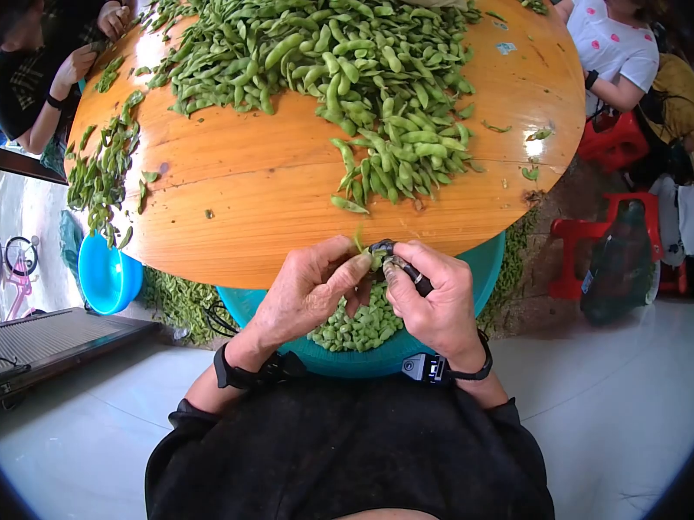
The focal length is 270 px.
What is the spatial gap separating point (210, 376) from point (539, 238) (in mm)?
1410

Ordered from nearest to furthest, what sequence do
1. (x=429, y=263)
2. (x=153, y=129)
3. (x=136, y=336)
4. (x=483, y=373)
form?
1. (x=429, y=263)
2. (x=483, y=373)
3. (x=153, y=129)
4. (x=136, y=336)

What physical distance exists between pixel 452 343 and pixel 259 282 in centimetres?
21.3

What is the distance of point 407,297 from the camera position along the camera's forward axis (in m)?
0.219

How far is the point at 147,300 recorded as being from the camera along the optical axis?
3.343 ft

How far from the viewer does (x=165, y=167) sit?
11.06 inches

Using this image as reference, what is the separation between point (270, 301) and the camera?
0.735ft

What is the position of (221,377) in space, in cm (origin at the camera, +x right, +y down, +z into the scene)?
(-13.1, 12.6, 23.9)

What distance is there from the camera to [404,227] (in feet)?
0.945

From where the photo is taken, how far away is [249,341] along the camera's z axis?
229mm

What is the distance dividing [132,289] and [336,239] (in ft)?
3.707

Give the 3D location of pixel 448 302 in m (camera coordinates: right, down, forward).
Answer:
(0.083, 0.035, 0.207)

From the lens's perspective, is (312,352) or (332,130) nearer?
(332,130)

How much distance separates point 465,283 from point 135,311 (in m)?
1.433

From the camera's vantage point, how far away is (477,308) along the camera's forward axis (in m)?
0.332

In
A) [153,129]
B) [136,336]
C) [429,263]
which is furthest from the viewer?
[136,336]

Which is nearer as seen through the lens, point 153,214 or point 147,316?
point 153,214

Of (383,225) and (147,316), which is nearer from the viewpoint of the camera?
(383,225)

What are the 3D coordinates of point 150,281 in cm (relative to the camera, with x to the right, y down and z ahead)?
(-89.8, 11.3, 97.7)

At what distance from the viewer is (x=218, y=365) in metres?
0.246

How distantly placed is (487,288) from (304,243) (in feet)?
0.821

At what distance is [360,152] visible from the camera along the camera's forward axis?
0.282m

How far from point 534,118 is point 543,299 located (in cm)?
117.9
